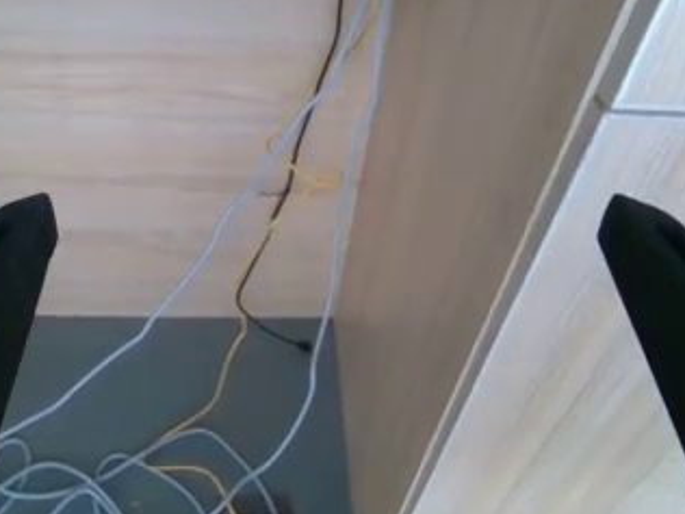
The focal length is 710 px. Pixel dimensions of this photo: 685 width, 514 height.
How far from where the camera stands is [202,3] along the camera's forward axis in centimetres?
81.4

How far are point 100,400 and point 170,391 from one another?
0.104 meters

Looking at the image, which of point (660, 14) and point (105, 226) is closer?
point (660, 14)

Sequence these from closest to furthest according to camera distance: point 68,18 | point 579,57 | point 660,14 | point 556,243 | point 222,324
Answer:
point 660,14, point 579,57, point 556,243, point 68,18, point 222,324

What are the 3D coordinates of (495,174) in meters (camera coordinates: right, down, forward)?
(0.106, -0.056, 0.527)

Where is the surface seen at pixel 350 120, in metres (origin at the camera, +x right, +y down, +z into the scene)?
(0.008, -0.168, 0.934)

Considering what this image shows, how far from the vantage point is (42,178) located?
982 mm

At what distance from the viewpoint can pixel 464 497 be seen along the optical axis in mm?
701

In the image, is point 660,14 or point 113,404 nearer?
point 660,14

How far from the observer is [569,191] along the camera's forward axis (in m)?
0.421

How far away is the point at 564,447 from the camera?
637mm

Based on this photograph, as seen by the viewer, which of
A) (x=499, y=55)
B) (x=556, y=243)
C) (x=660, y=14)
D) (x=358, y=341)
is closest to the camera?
(x=660, y=14)

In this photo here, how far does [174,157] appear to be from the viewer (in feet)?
3.173

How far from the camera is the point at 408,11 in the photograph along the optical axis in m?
0.766

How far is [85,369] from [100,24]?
542 millimetres

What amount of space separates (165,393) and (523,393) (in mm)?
678

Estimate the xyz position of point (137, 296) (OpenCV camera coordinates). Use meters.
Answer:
(-0.330, 0.068, 1.162)

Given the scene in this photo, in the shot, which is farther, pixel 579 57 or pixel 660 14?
pixel 579 57

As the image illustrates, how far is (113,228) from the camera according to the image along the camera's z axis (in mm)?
1052

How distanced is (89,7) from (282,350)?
0.595m

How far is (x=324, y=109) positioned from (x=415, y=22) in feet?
0.691

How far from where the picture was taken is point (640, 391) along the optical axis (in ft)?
1.905

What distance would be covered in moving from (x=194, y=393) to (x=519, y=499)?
0.560 m
